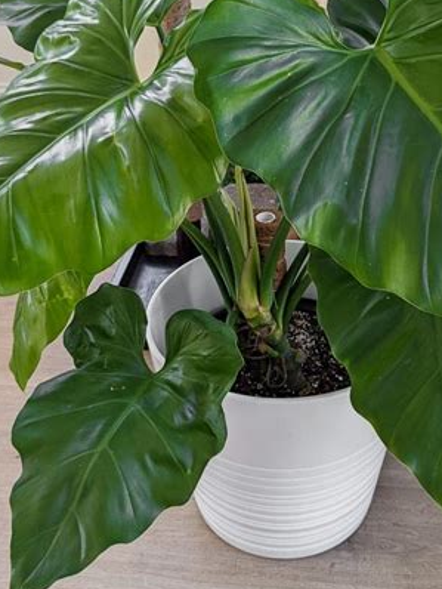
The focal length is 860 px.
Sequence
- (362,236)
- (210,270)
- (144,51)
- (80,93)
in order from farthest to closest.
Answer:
(144,51)
(210,270)
(80,93)
(362,236)

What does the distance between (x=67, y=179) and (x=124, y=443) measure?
11.5 inches

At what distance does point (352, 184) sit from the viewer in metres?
0.61

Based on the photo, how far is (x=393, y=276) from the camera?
1.93 ft

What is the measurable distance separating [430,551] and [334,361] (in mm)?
332

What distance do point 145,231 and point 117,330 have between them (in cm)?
34

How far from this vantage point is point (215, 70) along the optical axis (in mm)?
638

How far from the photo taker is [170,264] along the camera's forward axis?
1.87 meters

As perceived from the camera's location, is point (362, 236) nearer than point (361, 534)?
Yes

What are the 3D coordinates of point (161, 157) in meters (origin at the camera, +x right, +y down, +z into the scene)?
(-0.05, -0.11, 0.68)

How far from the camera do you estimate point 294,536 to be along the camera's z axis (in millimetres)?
1205

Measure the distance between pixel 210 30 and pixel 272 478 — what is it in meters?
0.62

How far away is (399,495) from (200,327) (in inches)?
22.6

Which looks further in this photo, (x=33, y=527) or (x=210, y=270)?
(x=210, y=270)

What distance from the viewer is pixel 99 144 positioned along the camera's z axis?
27.1 inches

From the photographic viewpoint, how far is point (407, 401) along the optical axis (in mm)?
786

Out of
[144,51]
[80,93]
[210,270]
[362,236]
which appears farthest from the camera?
[144,51]

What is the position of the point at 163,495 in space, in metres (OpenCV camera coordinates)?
(-0.05, 0.19, 0.83)

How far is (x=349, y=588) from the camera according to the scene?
47.6 inches

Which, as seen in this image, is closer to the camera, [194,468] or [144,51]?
[194,468]

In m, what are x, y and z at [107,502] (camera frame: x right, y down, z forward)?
(-0.10, 0.19, 0.81)

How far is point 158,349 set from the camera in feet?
3.45

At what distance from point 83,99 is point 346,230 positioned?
0.93 feet
